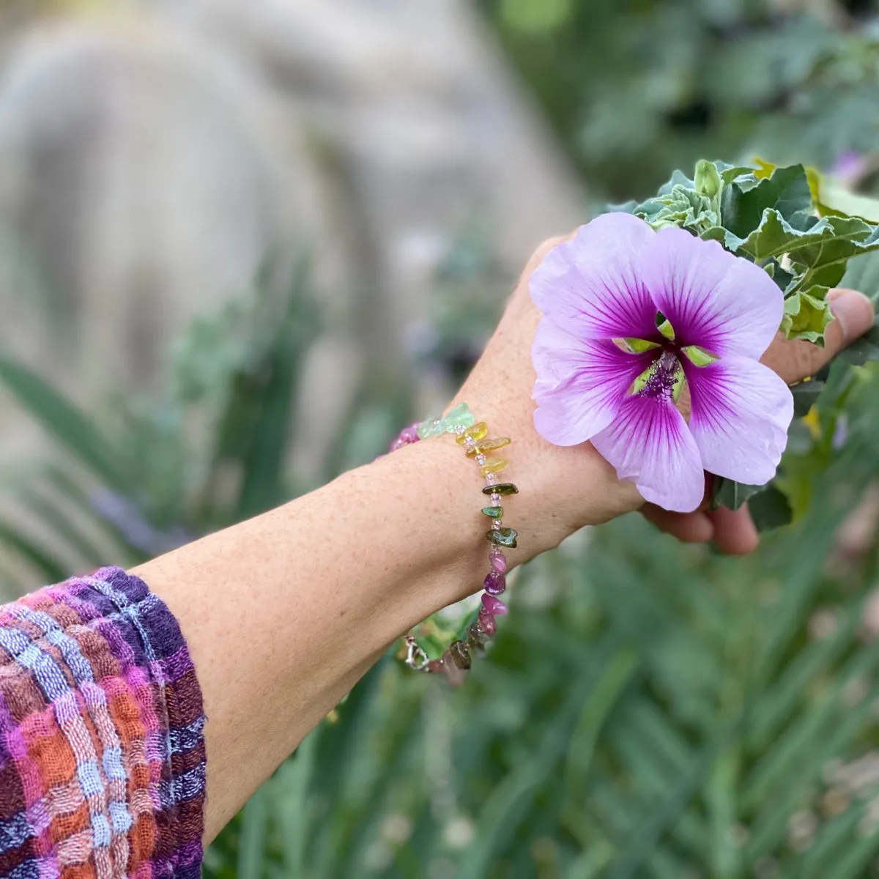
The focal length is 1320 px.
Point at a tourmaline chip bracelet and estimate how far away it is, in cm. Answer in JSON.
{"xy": [493, 535], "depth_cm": 35.2}
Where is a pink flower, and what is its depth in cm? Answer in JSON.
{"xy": [652, 364], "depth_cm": 34.4}
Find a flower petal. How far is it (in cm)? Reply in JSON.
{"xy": [712, 295], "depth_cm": 32.1}
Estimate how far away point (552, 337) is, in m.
0.340
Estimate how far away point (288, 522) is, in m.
0.336
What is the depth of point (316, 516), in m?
0.337
